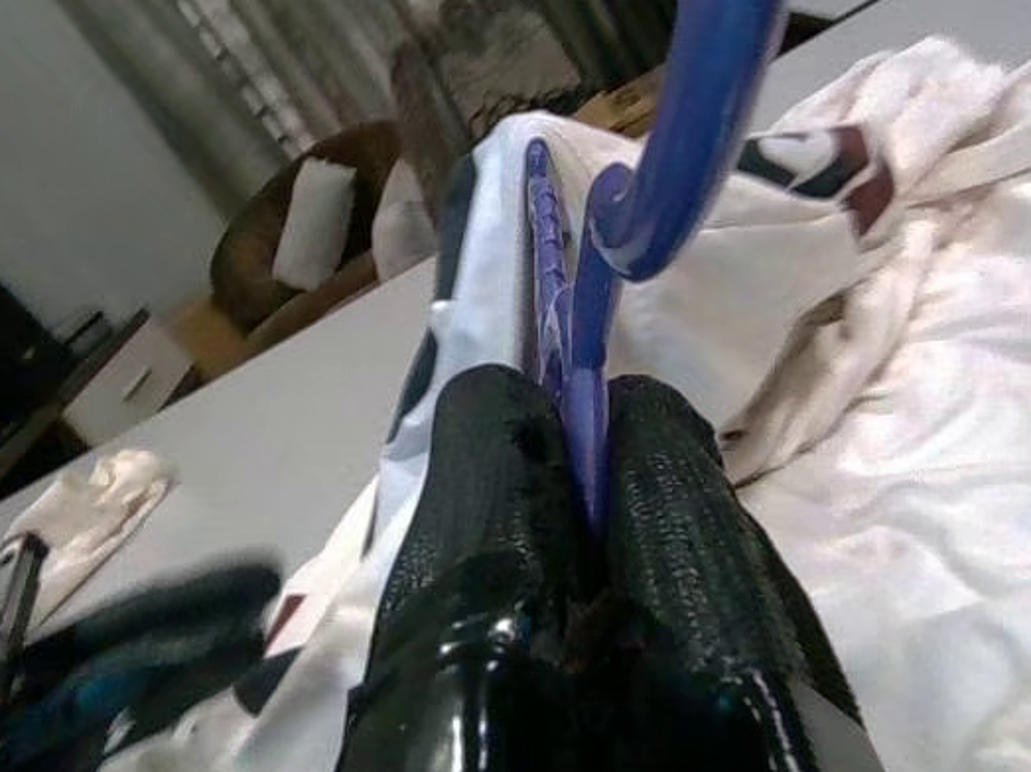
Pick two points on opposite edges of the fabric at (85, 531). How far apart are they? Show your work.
Real span ~ 8.2 cm
Opposite edges: (46, 492), (110, 556)
Span in the image = sqrt((110 - 46)**2 + (556 - 492)**2) = 91 px
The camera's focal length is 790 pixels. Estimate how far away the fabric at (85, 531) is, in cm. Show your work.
Depth = focal length * real span / span in the image = 790 * 8.2 / 91 = 71.2 cm
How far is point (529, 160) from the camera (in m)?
0.18
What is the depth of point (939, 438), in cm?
27.9
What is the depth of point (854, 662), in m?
0.23
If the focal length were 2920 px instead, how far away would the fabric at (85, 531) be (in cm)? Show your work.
Depth = focal length * real span / span in the image = 2920 * 8.2 / 91 = 263.1 cm
